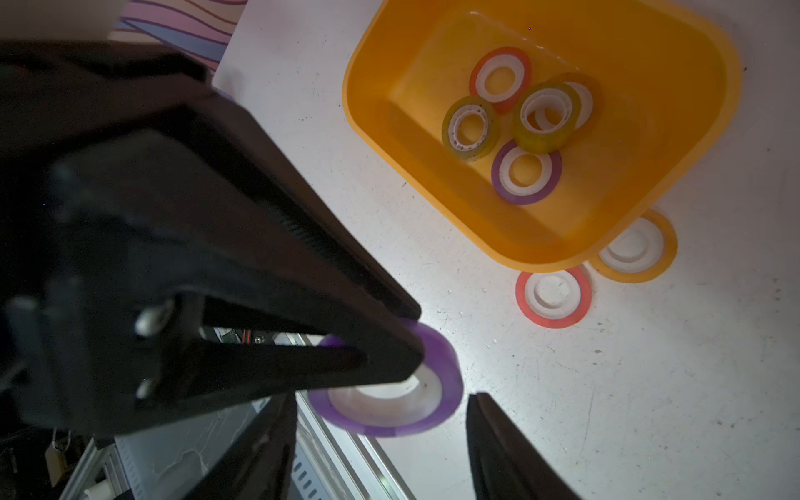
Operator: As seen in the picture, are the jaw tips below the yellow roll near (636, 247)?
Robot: yes
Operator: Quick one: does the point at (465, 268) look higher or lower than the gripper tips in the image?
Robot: higher
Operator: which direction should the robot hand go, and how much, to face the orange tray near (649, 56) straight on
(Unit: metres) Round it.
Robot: right 0.17 metres / up 0.11 metres
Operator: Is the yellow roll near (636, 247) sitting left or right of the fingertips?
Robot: right
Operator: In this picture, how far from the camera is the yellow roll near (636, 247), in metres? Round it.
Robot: 0.21 metres
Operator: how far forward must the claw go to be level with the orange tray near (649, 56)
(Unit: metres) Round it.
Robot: 0.15 metres
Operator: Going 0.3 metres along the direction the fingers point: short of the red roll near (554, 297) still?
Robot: no
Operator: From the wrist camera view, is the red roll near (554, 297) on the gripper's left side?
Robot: no
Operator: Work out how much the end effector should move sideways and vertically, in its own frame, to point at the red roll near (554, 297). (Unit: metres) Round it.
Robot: right 0.14 metres / down 0.05 metres
